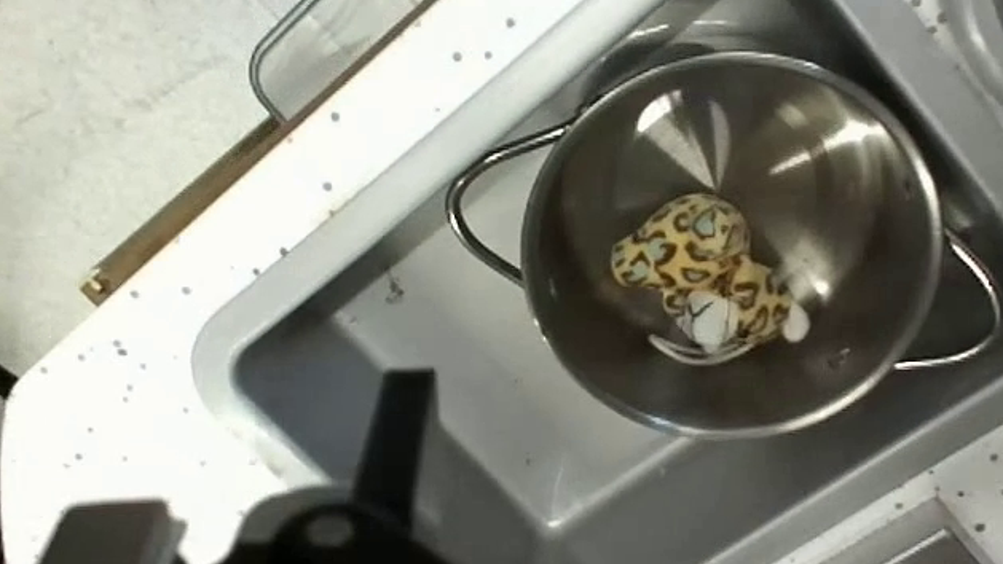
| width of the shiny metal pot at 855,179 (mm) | 126 |
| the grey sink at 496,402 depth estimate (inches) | 17 |
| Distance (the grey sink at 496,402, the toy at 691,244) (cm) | 10 |
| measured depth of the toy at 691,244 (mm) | 367 |
